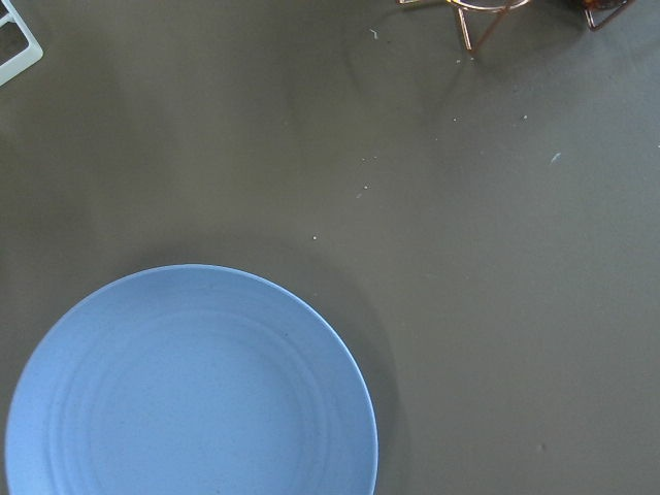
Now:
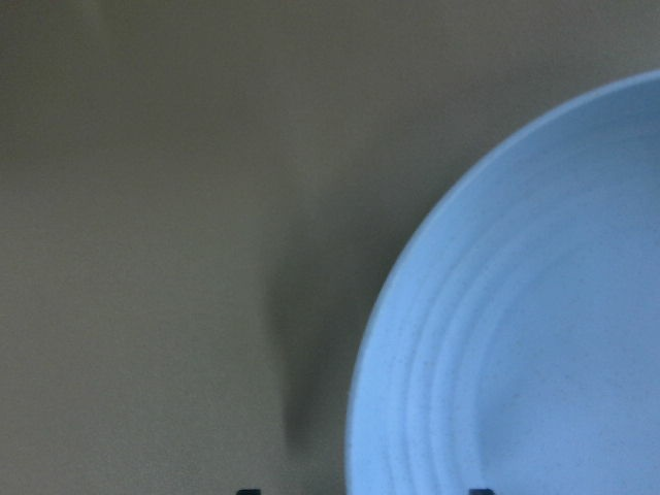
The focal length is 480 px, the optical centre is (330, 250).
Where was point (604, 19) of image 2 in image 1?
[209, 232]
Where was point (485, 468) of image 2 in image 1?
[150, 466]
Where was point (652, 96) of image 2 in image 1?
[210, 277]
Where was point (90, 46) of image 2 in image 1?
out of view
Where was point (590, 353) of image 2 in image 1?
[203, 403]
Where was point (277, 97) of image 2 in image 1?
[45, 276]
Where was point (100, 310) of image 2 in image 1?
out of view
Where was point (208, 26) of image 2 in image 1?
[11, 242]
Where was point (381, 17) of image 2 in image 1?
[97, 235]
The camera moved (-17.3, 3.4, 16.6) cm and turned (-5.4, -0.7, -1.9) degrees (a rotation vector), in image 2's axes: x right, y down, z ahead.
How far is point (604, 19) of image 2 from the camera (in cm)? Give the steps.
Same point in image 1: (209, 232)
Lens distortion: small
Without the rotation = (209, 232) rotated by (5.4, 0.7, 1.9) degrees = (216, 183)
Parallax in x = 216 − 604 = -388 px
Pixels from centre = 216 − 330 = -114 px
Depth = (focal length × move right − pixels from centre × move ahead) ÷ parallax = (480 × (-17.3) − (-114) × 16.6) ÷ (-388) = (-8304 − (-1892.4)) ÷ (-388) = -6411.6 ÷ (-388) = 16.5 cm
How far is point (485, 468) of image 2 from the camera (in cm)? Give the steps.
Same point in image 1: (150, 466)
Lens distortion: small
Without the rotation = (150, 466) rotated by (5.4, 0.7, 1.9) degrees = (157, 407)
Parallax in x = 157 − 485 = -328 px
Pixels from centre = 157 − 330 = -173 px
Depth = (focal length × move right − pixels from centre × move ahead) ÷ parallax = (480 × (-17.3) − (-173) × 16.6) ÷ (-328) = (-8304 − (-2871.8)) ÷ (-328) = -5432.2 ÷ (-328) = 16.6 cm
